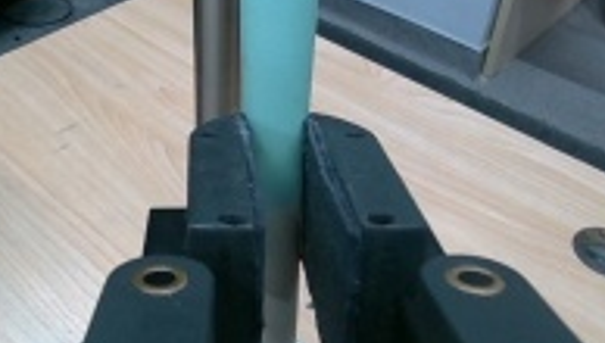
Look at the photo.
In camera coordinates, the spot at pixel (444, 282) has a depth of 2.9 inches.
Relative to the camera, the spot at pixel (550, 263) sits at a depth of 20.5 inches.
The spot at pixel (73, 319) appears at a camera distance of 17.4 inches.
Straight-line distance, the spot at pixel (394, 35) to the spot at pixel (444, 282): 72.8 inches.
